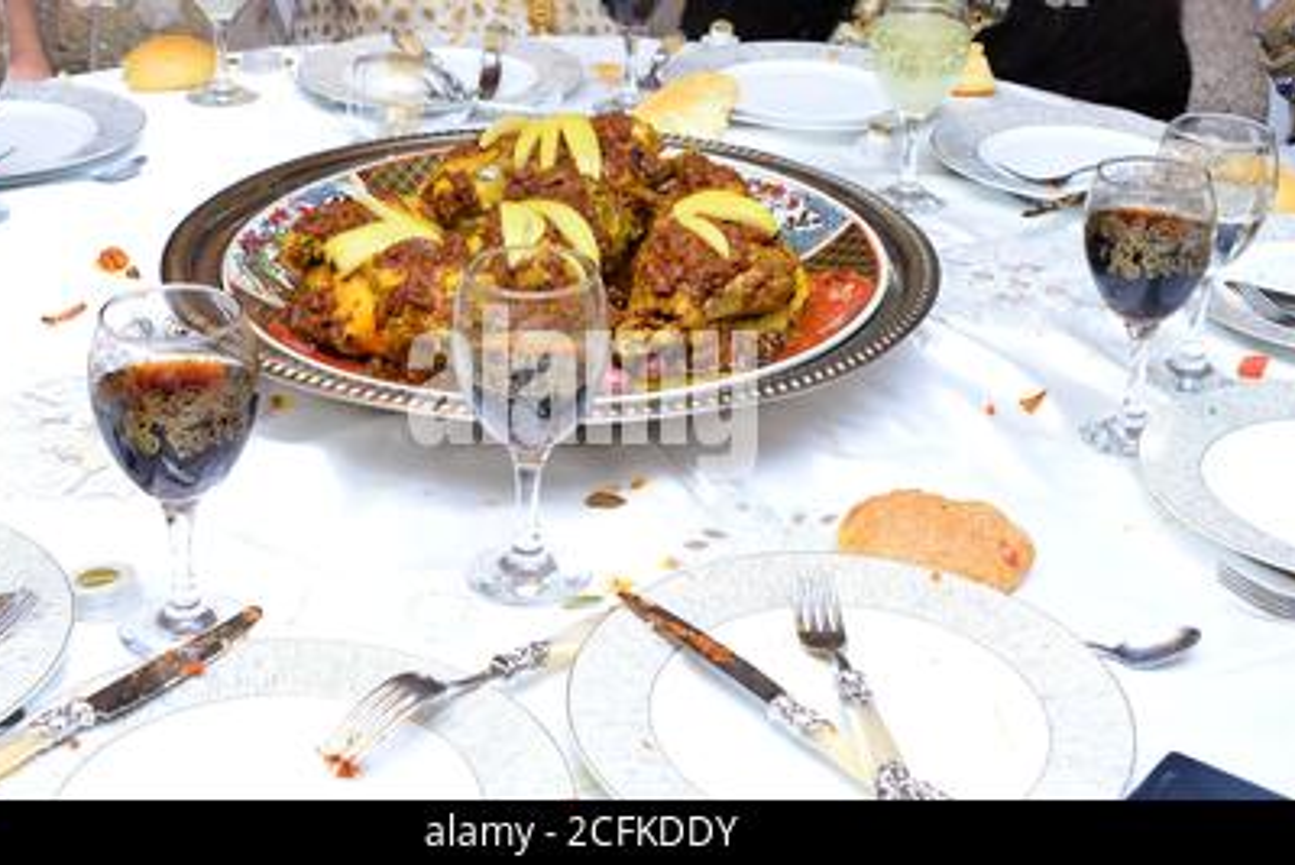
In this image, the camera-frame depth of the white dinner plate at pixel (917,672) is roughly 1.2m.
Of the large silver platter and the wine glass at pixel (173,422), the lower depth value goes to the wine glass.
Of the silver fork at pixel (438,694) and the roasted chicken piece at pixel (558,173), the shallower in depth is the silver fork.
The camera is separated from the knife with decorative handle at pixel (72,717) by 1.2m.
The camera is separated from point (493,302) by 1.3m.
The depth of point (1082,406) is 1.6m.
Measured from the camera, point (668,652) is 1.2m away.
